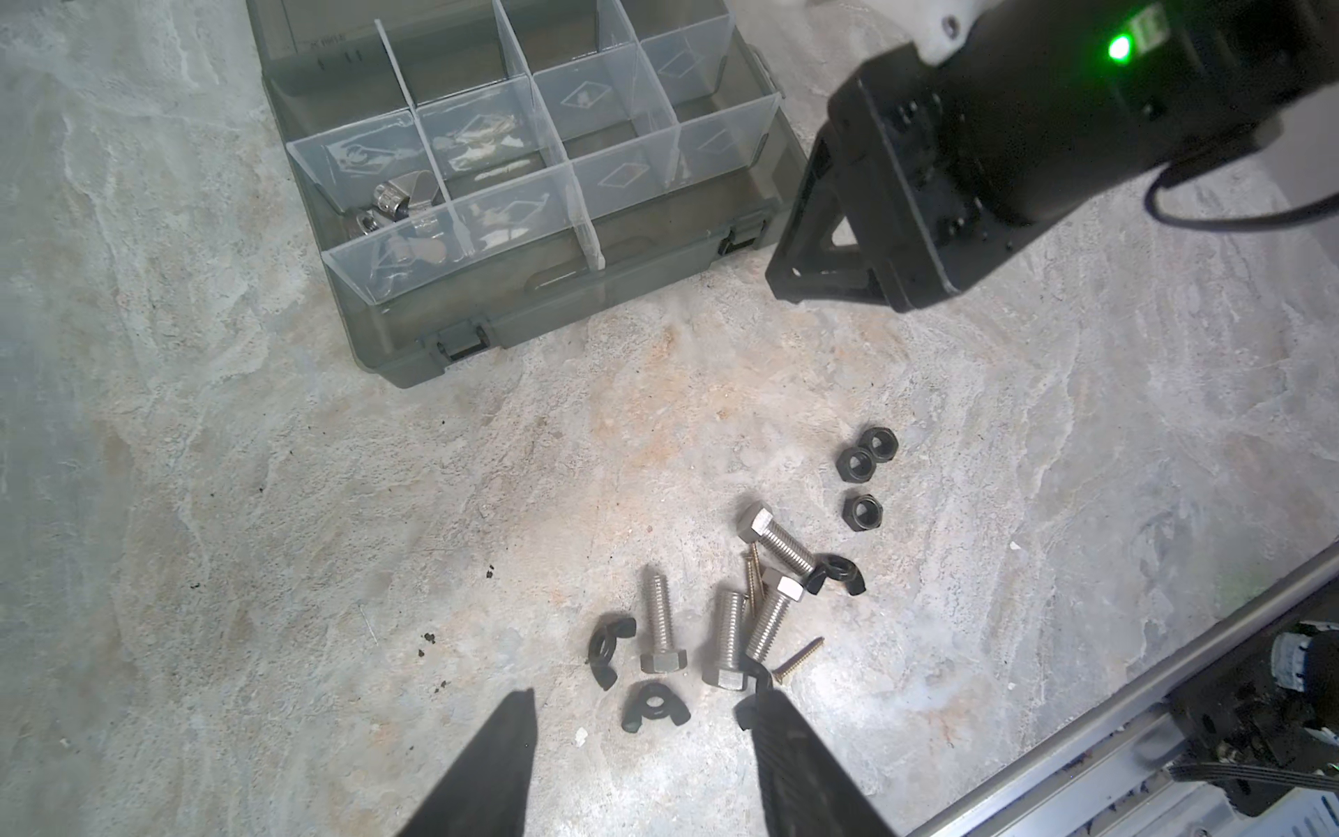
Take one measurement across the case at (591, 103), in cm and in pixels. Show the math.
Real size ≈ 30.2 cm
Edge pixels: (303, 202), (752, 48)
Size in pixels = sqrt((752 - 303)^2 + (202 - 48)^2) = 475 px
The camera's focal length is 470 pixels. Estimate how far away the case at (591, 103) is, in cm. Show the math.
Distance = focal length * real size / size in pixels = 470 * 30.2 / 475 = 29.9 cm
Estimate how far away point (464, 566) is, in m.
0.282
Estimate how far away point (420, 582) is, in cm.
27.8
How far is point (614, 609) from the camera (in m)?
0.286
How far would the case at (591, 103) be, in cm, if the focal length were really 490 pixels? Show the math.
Distance = focal length * real size / size in pixels = 490 * 30.2 / 475 = 31.2 cm
